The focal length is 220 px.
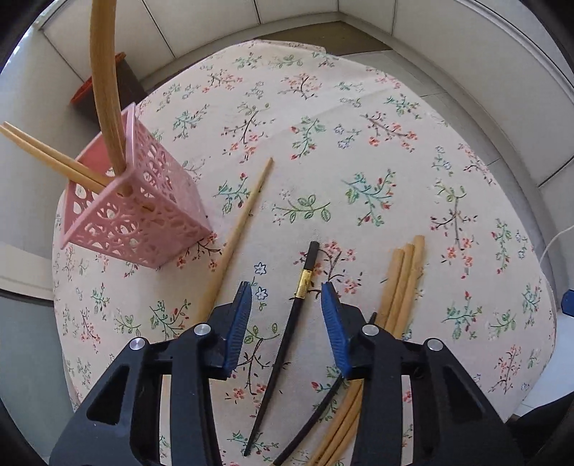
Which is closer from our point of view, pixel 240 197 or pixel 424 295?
pixel 424 295

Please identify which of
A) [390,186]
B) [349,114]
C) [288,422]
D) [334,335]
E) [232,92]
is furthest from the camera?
[232,92]

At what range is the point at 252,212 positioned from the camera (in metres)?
0.175

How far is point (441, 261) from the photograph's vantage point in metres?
0.141

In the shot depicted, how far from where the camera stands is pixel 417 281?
0.458ft

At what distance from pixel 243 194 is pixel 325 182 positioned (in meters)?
0.068

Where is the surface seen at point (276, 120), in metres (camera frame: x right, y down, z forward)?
(-0.011, -0.114, 0.200)

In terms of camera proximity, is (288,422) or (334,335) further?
(288,422)

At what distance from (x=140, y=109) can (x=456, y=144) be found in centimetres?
41.4

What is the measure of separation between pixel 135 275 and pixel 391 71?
0.881m

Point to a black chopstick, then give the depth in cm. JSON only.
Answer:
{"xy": [283, 347], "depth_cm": 14.0}

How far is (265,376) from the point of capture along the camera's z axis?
0.137 metres

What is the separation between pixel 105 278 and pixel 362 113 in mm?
326

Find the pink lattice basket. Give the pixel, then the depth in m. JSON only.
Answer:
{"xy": [144, 215], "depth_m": 0.112}

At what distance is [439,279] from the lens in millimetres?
138

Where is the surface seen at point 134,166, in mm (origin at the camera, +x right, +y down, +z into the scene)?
(-74, -33, 84)

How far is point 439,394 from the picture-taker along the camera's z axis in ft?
0.131

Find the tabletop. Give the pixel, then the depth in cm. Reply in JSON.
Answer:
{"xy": [359, 151], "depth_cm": 17.7}

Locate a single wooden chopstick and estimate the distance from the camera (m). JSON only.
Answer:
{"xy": [240, 229], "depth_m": 0.170}

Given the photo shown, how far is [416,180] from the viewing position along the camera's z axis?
0.162 metres

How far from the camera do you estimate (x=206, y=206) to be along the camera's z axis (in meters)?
0.183
